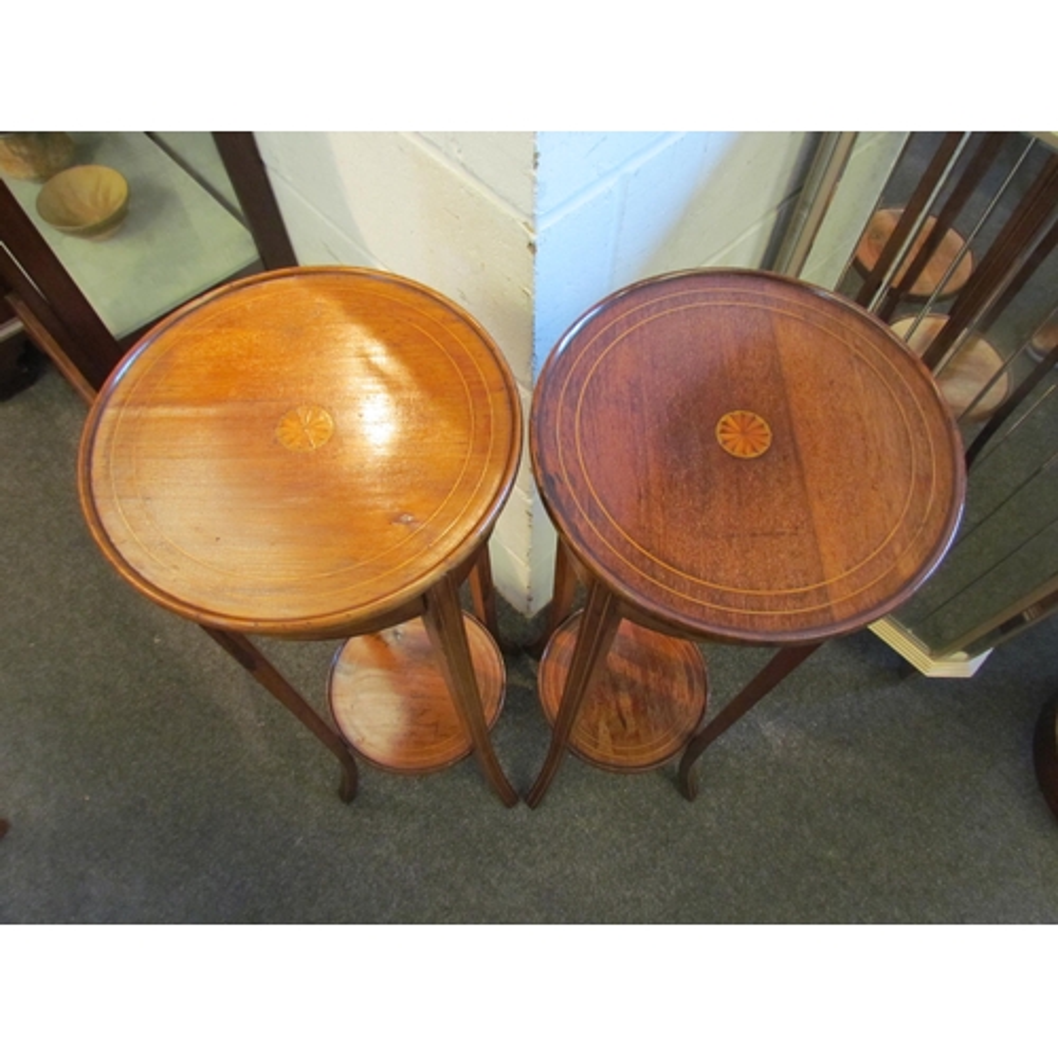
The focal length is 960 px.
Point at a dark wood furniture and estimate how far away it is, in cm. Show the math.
Location: (726, 496)
Endpoints: (532, 805), (849, 301)
Size in pixels = sqrt((849 - 532)^2 + (805 - 301)^2) = 595 px
Physical size ≈ 55.8 cm
Distance from the camera = focal length * physical size / size in pixels = 960 * 55.8 / 595 = 90.0 cm
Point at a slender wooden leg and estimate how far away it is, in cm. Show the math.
Location: (462, 678)
Endpoints: (434, 585), (508, 807)
Size in pixels = sqrt((508 - 434)^2 + (807 - 585)^2) = 234 px
Physical size ≈ 25.2 cm
Distance from the camera = focal length * physical size / size in pixels = 960 * 25.2 / 234 = 103.4 cm
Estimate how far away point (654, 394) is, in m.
0.928
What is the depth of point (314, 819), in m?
1.464
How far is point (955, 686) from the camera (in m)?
1.588
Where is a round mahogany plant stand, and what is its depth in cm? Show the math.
Location: (322, 498)
Endpoints: (208, 295), (504, 803)
Size in pixels = sqrt((504 - 208)^2 + (803 - 295)^2) = 588 px
Physical size ≈ 55.8 cm
Distance from the camera = focal length * physical size / size in pixels = 960 * 55.8 / 588 = 91.1 cm
